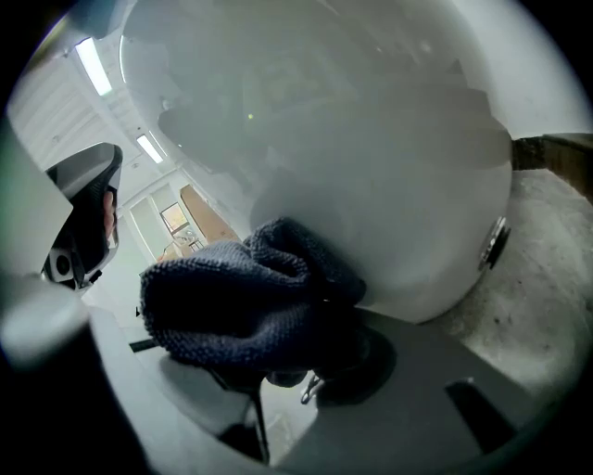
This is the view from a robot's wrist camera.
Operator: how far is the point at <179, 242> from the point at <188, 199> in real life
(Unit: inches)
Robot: 104.2 in.
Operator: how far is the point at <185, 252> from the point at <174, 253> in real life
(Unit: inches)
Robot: 11.8 in.
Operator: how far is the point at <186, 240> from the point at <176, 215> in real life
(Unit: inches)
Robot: 42.4 in.
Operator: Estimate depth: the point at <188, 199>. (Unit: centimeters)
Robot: 88.9 cm.
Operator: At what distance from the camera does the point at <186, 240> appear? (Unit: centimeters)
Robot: 315.8 cm.
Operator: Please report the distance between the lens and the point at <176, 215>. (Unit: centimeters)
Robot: 344.8 cm.
